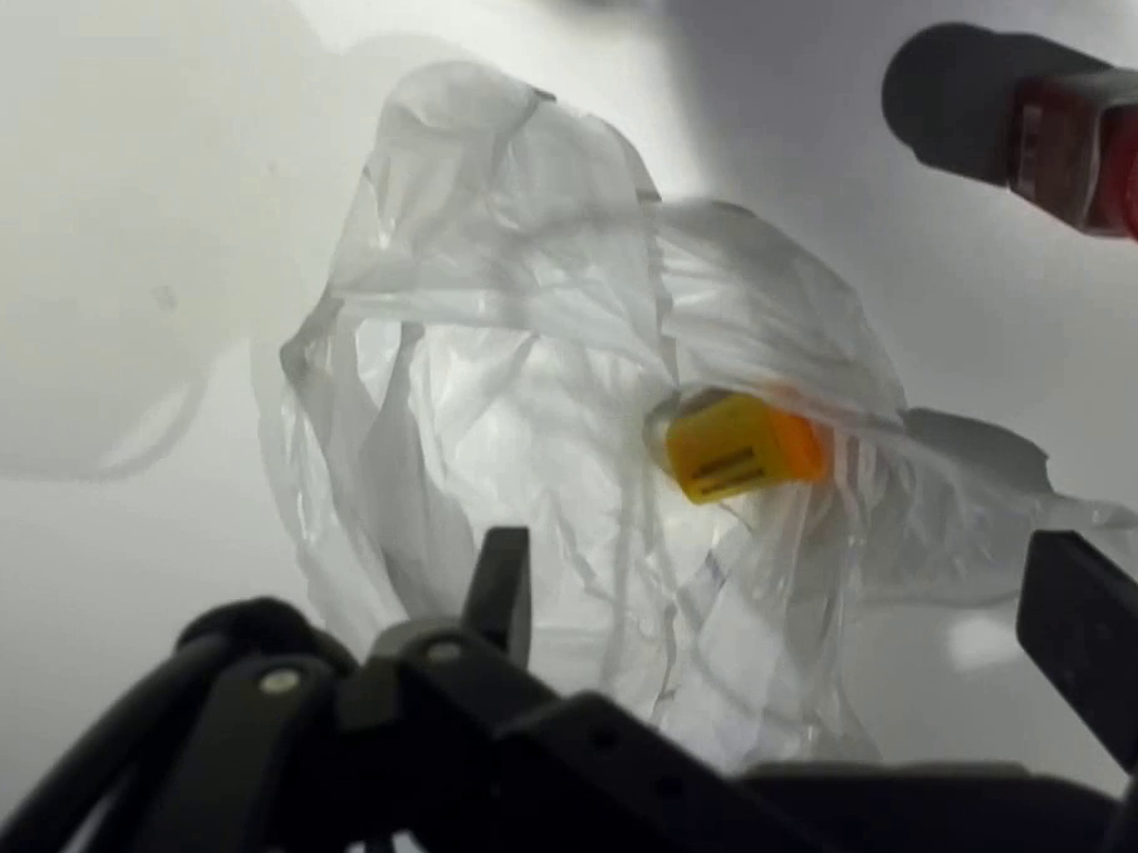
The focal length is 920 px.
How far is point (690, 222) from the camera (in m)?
0.362
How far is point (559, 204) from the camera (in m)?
0.319
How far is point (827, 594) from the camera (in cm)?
43.2
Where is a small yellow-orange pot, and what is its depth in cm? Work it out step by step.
Location: (734, 451)
Opposite edges: (667, 457), (816, 428)
Size in the image = √((816 − 667)² + (457 − 428)²) = 152 px
Physical size ≈ 6.6 cm
Depth = focal length × physical size / size in the image = 920 × 6.6 / 152 = 39.9 cm
